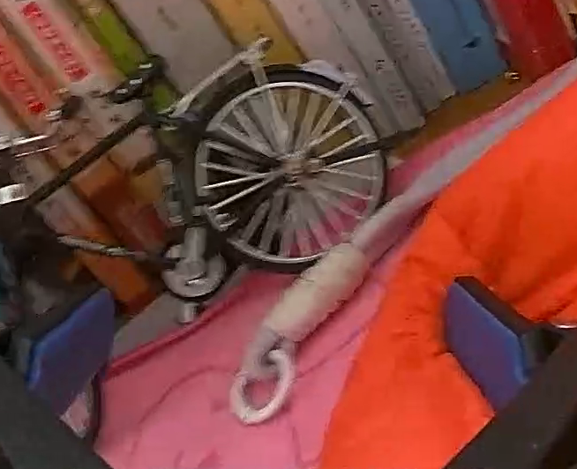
### What's the camera depth reading for pixel x=148, y=130, in cm? Round it.
22 cm

### farther from camera: pixel x=331, y=209 or pixel x=520, y=199?
pixel x=331, y=209

### Quick sanity check: pixel x=513, y=57 more than 43 cm out from the camera? Answer yes or no.
no

### Distance of pixel x=458, y=11 from the lens, in cm? Round it.
22 cm

### Checking: how far is pixel x=458, y=11 from pixel x=331, y=209, in cm? Round it.
9 cm

### Give me the depth of pixel x=205, y=130. Report lengths in cm. Round it.
22 cm

